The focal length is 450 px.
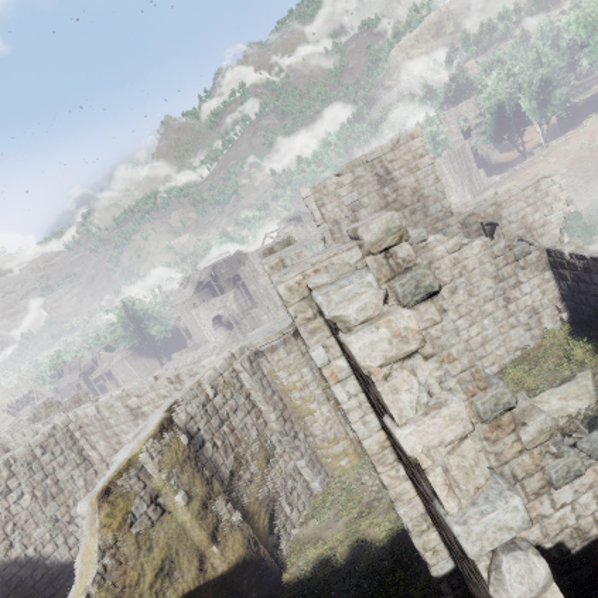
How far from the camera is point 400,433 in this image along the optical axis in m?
4.43

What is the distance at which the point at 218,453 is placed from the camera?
13.7 m

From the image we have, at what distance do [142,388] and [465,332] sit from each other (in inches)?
503

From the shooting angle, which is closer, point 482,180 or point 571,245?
point 571,245

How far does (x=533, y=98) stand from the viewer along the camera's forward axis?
52.6 meters

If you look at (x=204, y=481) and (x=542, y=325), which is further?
(x=542, y=325)

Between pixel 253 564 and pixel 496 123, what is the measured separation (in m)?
60.0

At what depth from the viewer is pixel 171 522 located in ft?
38.0

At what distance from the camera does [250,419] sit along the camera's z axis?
609 inches

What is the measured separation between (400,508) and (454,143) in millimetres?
71137

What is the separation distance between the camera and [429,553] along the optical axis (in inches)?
273

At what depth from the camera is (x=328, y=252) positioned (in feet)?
22.5

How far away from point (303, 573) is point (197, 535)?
3.64m

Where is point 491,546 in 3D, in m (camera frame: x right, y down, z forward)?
(1.92, 2.47, 4.12)

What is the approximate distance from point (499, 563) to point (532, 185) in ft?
70.5

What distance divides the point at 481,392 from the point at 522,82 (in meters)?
56.6

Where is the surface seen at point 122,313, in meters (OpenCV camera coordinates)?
(-29.30, 2.81, 81.24)

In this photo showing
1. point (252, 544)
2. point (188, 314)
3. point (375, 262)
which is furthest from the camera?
point (188, 314)

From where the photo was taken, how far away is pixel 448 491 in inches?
170

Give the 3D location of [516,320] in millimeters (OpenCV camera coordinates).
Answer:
(8575, 839, 16815)

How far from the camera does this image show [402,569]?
36.1 feet

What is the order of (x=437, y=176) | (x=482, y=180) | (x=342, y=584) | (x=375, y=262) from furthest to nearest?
1. (x=482, y=180)
2. (x=437, y=176)
3. (x=342, y=584)
4. (x=375, y=262)

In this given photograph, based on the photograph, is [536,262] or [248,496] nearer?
[248,496]
